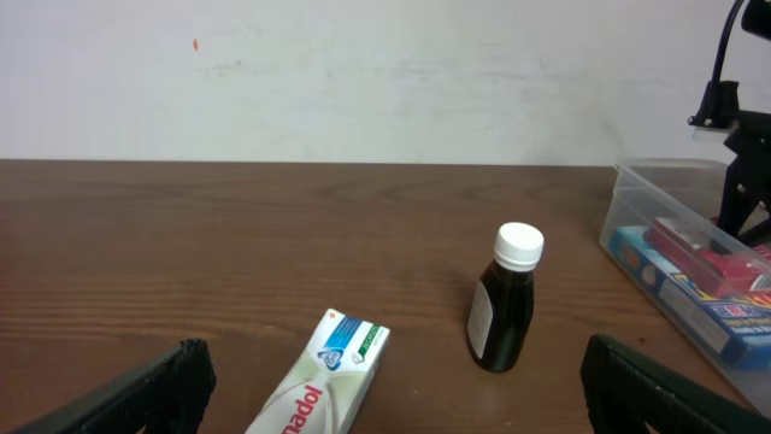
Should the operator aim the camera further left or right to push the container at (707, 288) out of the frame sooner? left
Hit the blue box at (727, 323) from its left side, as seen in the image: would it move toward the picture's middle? no
